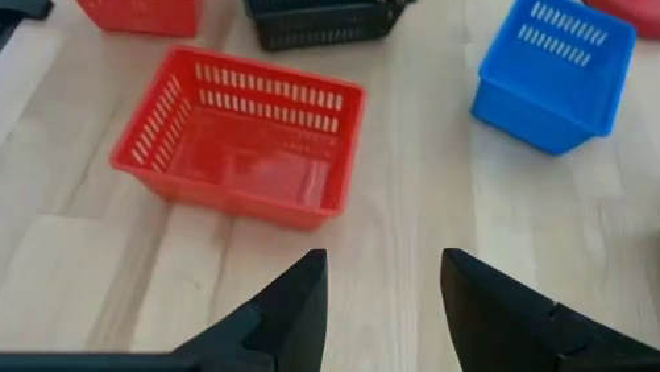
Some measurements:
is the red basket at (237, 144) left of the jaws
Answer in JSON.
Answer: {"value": true}
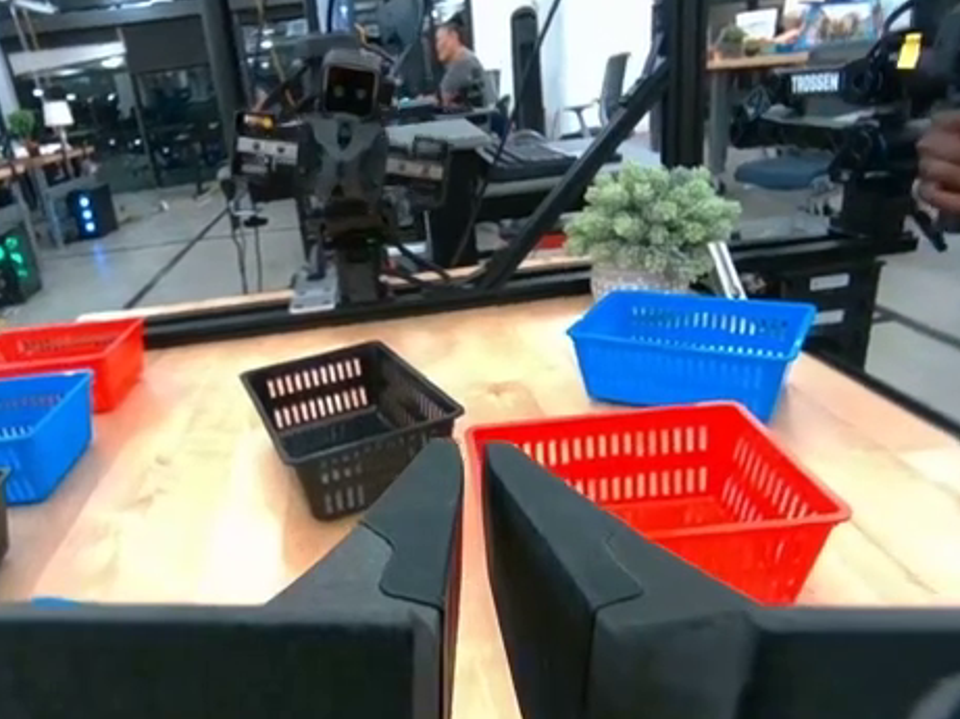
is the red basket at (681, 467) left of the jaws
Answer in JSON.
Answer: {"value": false}
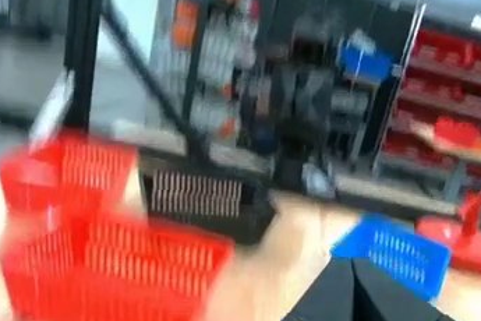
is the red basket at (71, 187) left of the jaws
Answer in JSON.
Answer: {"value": true}
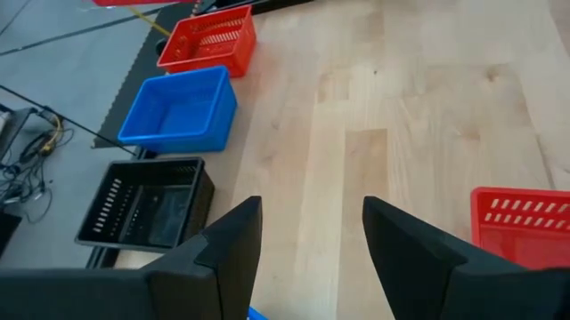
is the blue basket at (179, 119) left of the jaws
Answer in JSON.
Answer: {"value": true}
